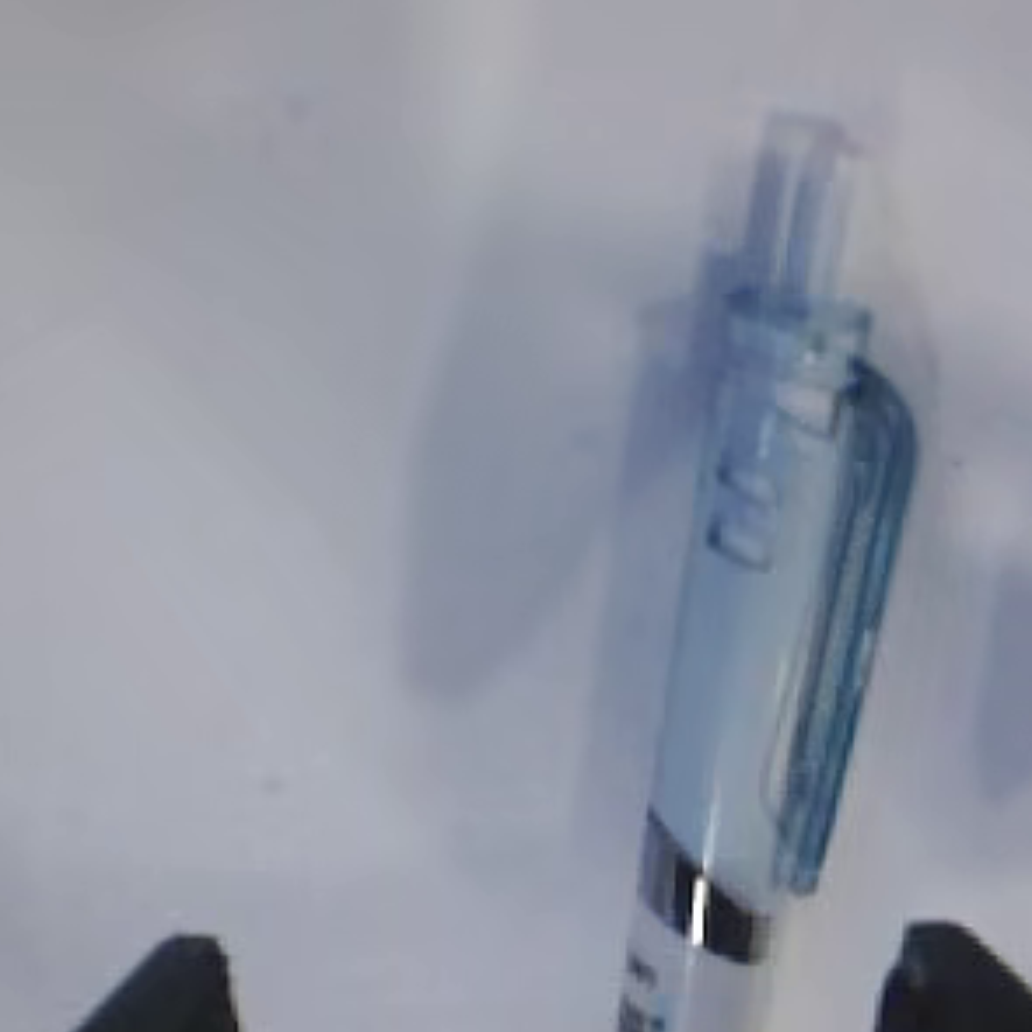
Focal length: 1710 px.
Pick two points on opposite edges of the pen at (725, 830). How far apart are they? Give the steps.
Physical size ~ 1.5 cm
Edge pixels: (649, 818), (825, 846)
Size in pixels = sqrt((825 - 649)**2 + (846 - 818)**2) = 178 px
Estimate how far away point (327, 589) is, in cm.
14.4
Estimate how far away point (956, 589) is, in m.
0.135
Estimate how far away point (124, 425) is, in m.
0.143
